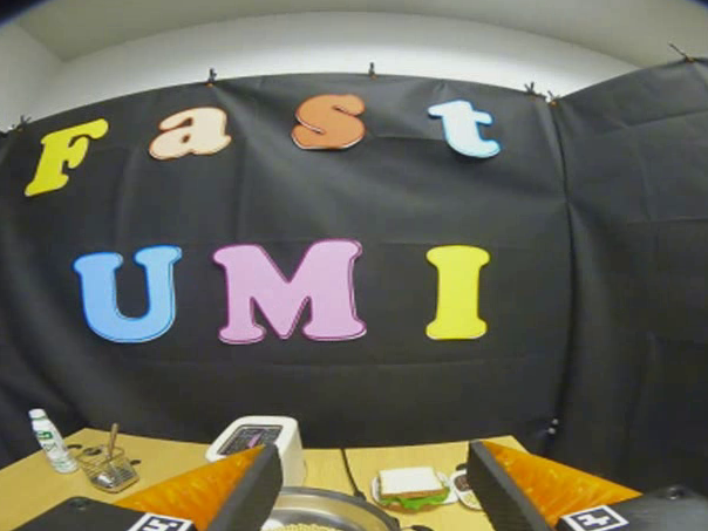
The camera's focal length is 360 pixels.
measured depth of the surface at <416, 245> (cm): 90
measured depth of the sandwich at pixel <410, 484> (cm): 49
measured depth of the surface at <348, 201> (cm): 91
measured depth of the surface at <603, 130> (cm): 78
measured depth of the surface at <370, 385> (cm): 86
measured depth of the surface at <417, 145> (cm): 94
